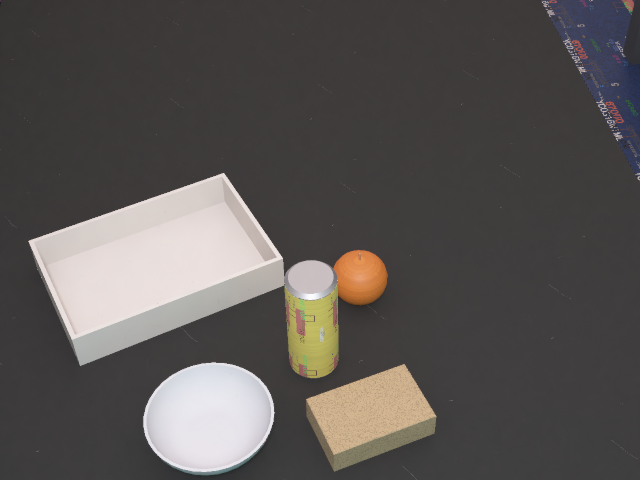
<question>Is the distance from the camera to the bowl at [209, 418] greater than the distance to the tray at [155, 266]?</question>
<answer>no</answer>
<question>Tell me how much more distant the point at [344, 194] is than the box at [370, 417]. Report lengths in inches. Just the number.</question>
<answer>10.9</answer>
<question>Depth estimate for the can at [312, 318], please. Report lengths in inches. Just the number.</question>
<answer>38.3</answer>
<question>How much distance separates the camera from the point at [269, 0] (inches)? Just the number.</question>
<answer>62.1</answer>
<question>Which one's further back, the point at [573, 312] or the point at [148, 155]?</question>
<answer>point at [148, 155]</answer>
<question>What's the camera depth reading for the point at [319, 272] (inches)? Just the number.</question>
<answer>38.3</answer>
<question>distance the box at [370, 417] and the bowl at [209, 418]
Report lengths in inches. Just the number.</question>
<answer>6.6</answer>
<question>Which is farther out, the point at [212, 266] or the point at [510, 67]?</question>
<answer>point at [510, 67]</answer>
